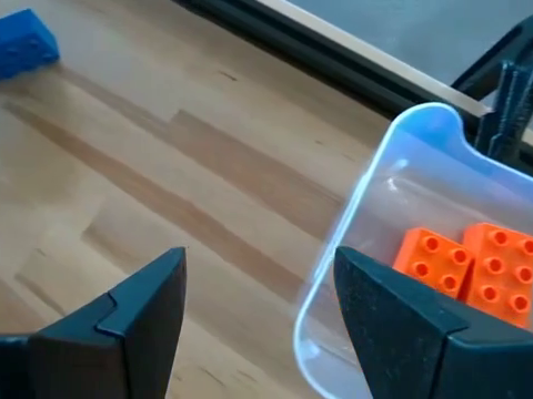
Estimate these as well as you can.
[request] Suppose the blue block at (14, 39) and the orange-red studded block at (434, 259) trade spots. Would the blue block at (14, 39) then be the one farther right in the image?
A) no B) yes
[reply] B)
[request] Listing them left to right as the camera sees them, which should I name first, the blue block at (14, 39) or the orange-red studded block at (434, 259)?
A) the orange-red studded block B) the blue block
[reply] B)
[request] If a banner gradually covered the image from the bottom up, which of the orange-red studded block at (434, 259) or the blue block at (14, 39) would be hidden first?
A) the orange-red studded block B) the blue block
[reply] A)
